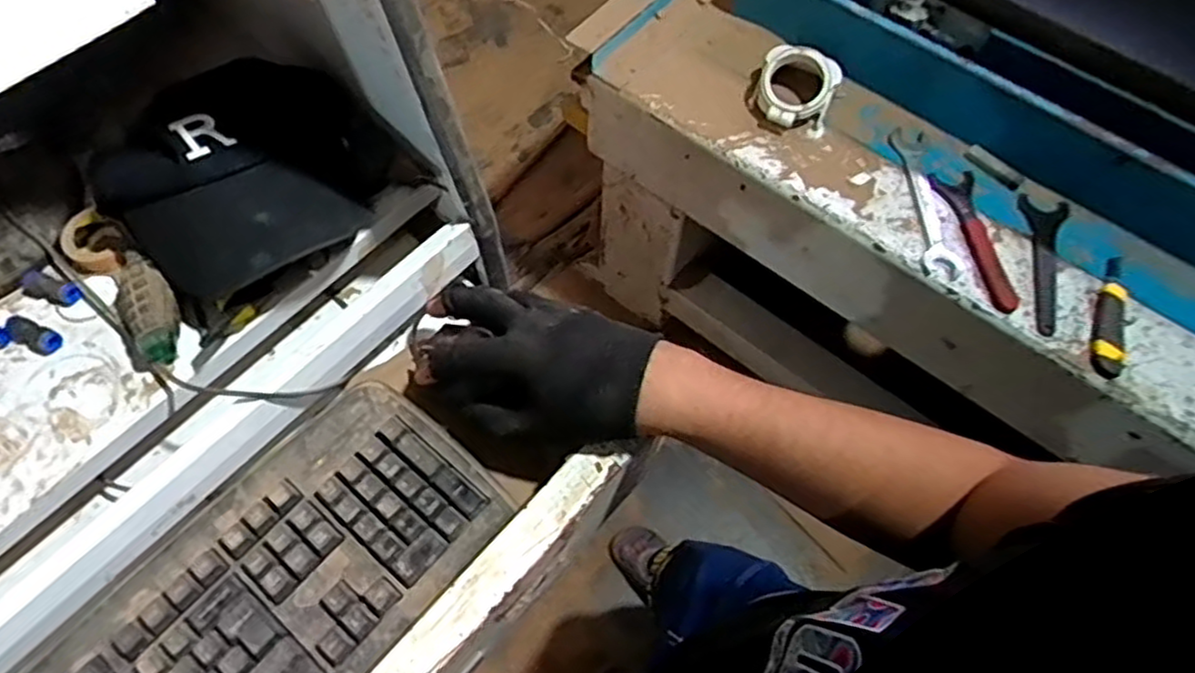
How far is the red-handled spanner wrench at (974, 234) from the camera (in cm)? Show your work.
Edges: (935, 177), (1006, 314)
Actual span across the line of sight ≈ 22.8 cm
Apparent span = √((1006 − 935)² + (314 − 177)²) = 154 px
Focal length ≈ 730 px
Distance = focal length × actual span / apparent span = 730 × 22.8 / 154 = 108.1 cm
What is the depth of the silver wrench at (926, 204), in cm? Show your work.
Edges: (897, 127), (949, 282)
Actual span across the line of sight ≈ 24.9 cm
Apparent span = √((949 − 897)² + (282 − 127)²) = 163 px
Distance = focal length × actual span / apparent span = 730 × 24.9 / 163 = 111.5 cm
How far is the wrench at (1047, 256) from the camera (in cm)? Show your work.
Edges: (1043, 210), (1043, 336)
Actual span across the line of sight ≈ 18.3 cm
Apparent span = 336 − 210 = 126 px
Distance = focal length × actual span / apparent span = 730 × 18.3 / 126 = 106.0 cm
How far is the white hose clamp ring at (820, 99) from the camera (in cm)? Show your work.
Edges: (811, 47), (780, 128)
Actual span across the line of sight ≈ 13.6 cm
Apparent span = √((811 − 780)² + (128 − 47)²) = 87 px
Distance = focal length × actual span / apparent span = 730 × 13.6 / 87 = 114.1 cm
